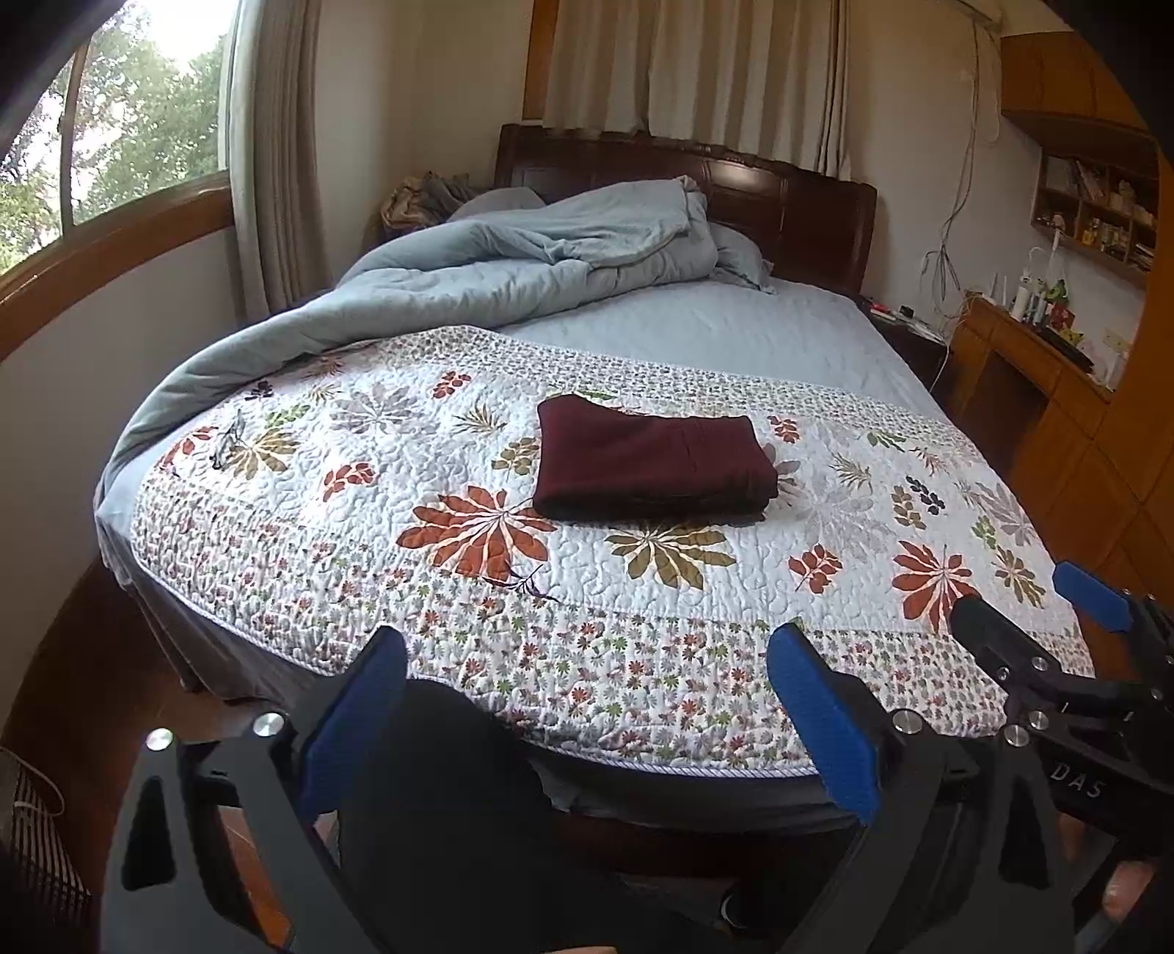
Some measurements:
closer: the floral quilt seen at x=514, y=588 or the rumpled grey-blue duvet seen at x=514, y=272: the floral quilt
est. length of the dark maroon pants seen at x=650, y=459: 304 mm
farthest of the dark maroon pants seen at x=650, y=459 and the dark wooden headboard seen at x=793, y=206: the dark wooden headboard
